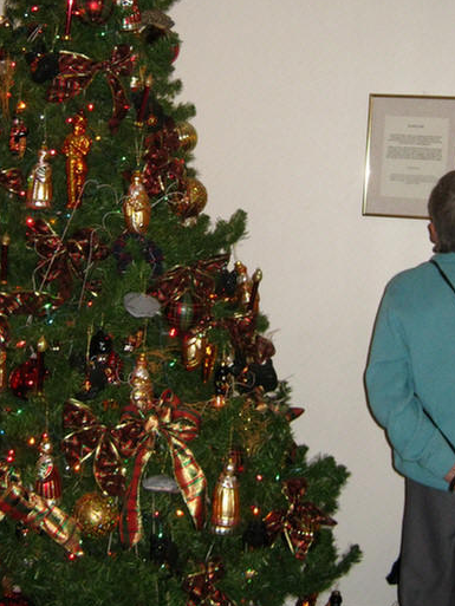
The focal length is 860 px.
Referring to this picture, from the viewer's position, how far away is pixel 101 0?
228cm

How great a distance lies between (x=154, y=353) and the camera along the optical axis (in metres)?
2.24

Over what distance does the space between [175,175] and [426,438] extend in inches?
37.0

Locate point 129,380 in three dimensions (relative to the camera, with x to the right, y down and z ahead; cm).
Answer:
(-25, 20, 219)

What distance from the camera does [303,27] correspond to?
2.93 meters

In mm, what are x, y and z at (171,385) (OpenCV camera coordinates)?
(-152, 221, 2326)

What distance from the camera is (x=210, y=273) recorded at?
2326 mm

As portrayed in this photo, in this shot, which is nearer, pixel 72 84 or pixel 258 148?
pixel 72 84

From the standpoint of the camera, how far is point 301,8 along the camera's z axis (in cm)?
292

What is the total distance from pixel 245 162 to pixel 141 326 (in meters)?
1.02

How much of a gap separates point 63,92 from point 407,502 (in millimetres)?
1427

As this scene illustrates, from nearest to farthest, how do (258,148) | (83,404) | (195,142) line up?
1. (83,404)
2. (195,142)
3. (258,148)

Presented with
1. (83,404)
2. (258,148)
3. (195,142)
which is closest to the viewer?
(83,404)

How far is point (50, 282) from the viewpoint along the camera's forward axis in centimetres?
222

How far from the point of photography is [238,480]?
2.29m

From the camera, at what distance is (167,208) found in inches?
91.9

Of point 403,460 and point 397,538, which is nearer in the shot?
point 403,460

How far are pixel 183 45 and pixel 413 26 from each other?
30.9 inches

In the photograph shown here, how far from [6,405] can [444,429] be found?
1105 mm

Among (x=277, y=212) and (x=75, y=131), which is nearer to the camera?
(x=75, y=131)

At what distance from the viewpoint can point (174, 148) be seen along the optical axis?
238 cm

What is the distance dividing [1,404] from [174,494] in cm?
50

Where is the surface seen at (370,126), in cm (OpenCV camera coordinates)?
(48, -60, 291)
